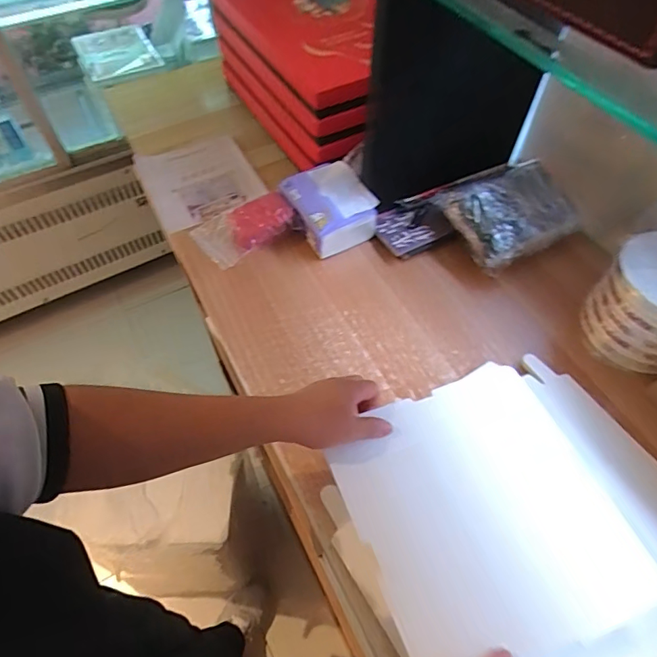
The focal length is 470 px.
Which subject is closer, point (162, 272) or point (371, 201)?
point (371, 201)

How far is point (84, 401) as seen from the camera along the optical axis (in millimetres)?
357

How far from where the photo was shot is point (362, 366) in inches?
24.19

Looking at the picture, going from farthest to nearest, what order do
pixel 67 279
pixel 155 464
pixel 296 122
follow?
pixel 67 279
pixel 296 122
pixel 155 464

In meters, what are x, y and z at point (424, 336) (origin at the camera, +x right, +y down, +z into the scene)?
(0.131, 0.011, 0.640)

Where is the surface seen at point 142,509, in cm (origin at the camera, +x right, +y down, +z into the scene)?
(-32.1, 31.2, 80.3)

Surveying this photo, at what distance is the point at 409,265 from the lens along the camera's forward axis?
0.708 meters

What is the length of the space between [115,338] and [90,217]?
421 millimetres

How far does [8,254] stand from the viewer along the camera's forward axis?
128.1 cm

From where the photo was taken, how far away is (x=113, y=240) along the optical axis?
1454 millimetres

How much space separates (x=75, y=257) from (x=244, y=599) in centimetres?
108.2

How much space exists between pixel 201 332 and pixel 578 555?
135.0cm

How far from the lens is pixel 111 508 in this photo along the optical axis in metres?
0.790

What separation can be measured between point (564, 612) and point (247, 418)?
32.5 cm

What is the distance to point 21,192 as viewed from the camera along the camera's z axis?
1211 mm

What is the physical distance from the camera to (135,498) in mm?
801

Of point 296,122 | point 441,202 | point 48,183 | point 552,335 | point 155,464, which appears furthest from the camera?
point 48,183

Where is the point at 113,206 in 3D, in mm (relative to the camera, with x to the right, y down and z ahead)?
(-625, -355, 1355)

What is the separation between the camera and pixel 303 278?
68.5 centimetres

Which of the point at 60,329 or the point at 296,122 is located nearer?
the point at 296,122

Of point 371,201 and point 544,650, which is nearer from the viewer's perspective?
point 544,650

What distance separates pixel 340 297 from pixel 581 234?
38.4cm

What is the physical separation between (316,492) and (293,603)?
0.799 m
